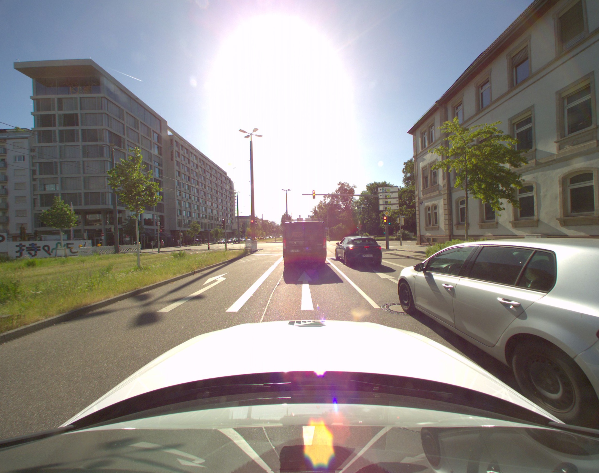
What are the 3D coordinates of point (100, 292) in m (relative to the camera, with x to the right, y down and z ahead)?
(-4.95, 1.38, 5.46)

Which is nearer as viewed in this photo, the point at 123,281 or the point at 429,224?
the point at 123,281

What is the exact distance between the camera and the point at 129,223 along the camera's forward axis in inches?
1761

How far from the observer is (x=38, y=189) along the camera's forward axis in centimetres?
4409

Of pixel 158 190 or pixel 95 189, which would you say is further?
pixel 95 189

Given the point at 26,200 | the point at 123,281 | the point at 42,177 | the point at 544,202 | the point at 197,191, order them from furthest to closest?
the point at 197,191 → the point at 26,200 → the point at 42,177 → the point at 544,202 → the point at 123,281

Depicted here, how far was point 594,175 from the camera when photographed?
939cm

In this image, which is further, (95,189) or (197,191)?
(197,191)

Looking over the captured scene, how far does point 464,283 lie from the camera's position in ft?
9.16

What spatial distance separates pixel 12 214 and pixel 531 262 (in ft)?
265

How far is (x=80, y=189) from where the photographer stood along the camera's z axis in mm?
44075

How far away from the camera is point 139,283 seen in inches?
251

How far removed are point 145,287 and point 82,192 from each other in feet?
180

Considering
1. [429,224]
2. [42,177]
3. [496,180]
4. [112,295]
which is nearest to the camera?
[112,295]

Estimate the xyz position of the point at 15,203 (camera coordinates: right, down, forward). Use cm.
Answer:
(-6273, -682, 4875)

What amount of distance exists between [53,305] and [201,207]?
3241 inches

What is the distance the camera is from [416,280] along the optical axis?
3.95 m

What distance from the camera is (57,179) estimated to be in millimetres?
43945

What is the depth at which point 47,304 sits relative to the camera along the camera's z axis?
450 cm

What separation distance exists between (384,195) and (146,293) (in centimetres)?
2012

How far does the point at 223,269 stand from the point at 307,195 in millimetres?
14084

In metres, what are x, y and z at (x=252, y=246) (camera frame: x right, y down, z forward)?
(-5.81, 1.28, 25.26)

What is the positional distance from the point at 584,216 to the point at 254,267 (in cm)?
1471
